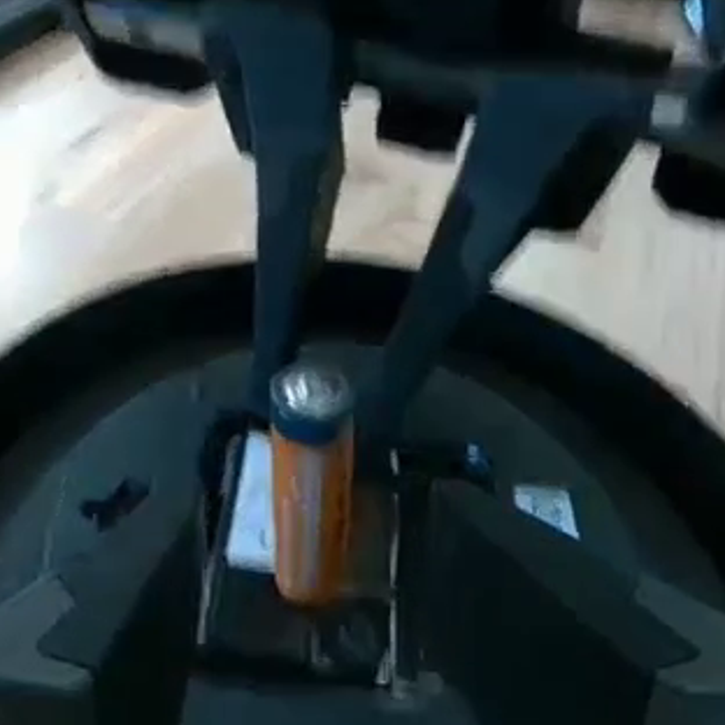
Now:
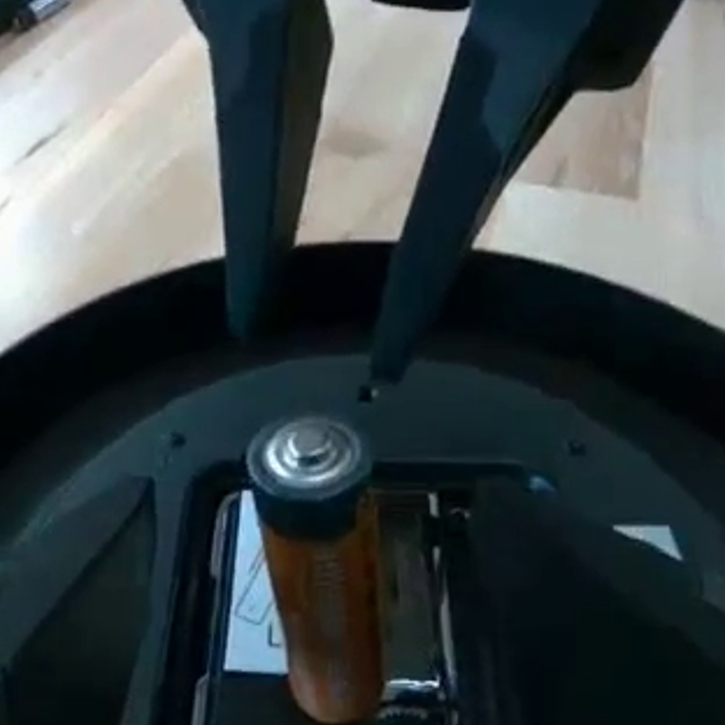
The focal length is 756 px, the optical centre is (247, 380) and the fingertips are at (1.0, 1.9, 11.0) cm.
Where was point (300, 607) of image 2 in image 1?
[292, 497]
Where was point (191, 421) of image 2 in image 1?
[209, 380]
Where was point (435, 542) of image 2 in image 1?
[394, 490]
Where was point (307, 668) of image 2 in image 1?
[289, 552]
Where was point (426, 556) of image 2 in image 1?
[387, 498]
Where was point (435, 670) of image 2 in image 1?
[382, 577]
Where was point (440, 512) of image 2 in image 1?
[399, 469]
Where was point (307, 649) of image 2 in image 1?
[292, 534]
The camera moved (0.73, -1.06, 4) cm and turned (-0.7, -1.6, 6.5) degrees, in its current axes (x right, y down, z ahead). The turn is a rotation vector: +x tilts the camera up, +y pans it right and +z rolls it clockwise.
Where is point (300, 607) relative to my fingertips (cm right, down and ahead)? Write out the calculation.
In image 1: (292, 497)
Lens distortion: small
Without the rotation = (292, 497) rotated by (0.7, 1.6, -6.5) degrees = (326, 481)
Shift in y = 481 - 607 = -126 px
Pixels from centre = 481 - 380 = 101 px
Depth = (focal length · move down - pixels from centre · move ahead) / shift = (756 · (-1.06) - 101 · 4) / (-126) = (-801.36 - 404) / (-126) = -1205.36 / (-126) = 9.6 cm
Right of the camera = (x - centre x) · depth / focal length = (300 - 247) · 9.6 / 756 = 0.7 cm
Down from the camera = (y - centre y) · depth / focal length = (607 - 380) · 9.6 / 756 = 2.9 cm
From the fingertips = (right, down, depth) - fingertips = (0.7, 2.9, 9.6) - (1.0, 1.9, 11.0) = (-0.3, 1.0, -1.4) cm
Would closing now pinch that exact spot? yes
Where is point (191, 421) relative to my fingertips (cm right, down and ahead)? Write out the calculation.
In image 1: (209, 380)
Lens distortion: small
Without the rotation = (209, 380) rotated by (0.7, 1.6, -6.5) degrees = (230, 374)
Shift in y = 374 - 421 = -47 px
Pixels from centre = 374 - 380 = -6 px
Depth = (focal length · move down - pixels from centre · move ahead) / shift = (756 · (-1.06) - (-6) · 4) / (-47) = (-801.36 - (-24)) / (-47) = -777.36 / (-47) = 16.5 cm
Right of the camera = (x - centre x) · depth / focal length = (191 - 247) · 16.5 / 756 = -1.2 cm
Down from the camera = (y - centre y) · depth / focal length = (421 - 380) · 16.5 / 756 = 0.9 cm
From the fingertips = (right, down, depth) - fingertips = (-1.2, 0.9, 16.5) - (1.0, 1.9, 11.0) = (-2.2, -1.0, 5.5) cm
Would closing now pinch that exact spot? no
